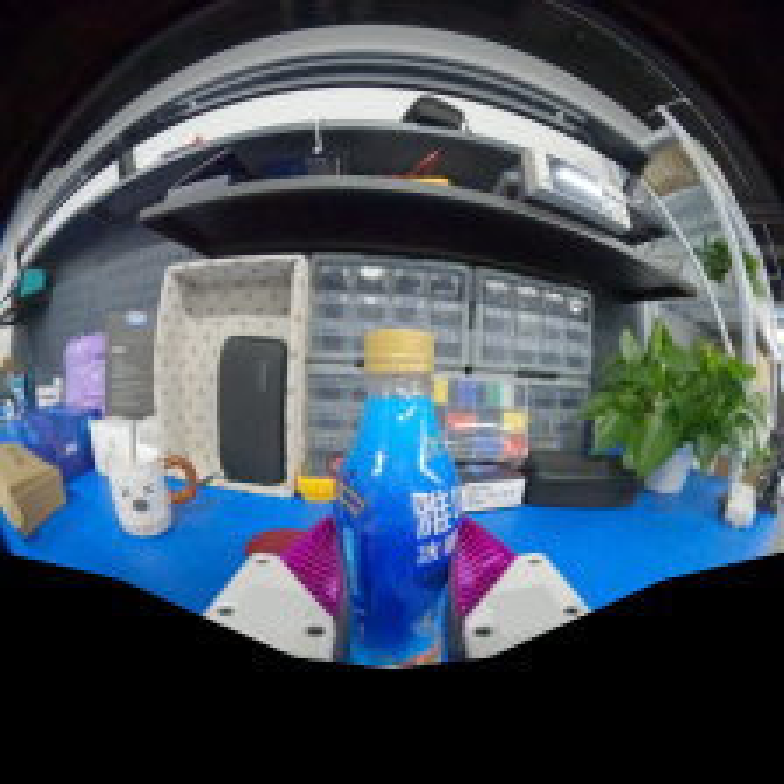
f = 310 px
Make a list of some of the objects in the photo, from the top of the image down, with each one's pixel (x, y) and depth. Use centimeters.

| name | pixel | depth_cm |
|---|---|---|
| gray box | [351, 295] | 48.0 |
| fabric storage basket | [208, 302] | 44.1 |
| gray box | [523, 323] | 50.2 |
| black case | [253, 372] | 39.0 |
| black case | [554, 477] | 38.2 |
| black box | [484, 488] | 39.4 |

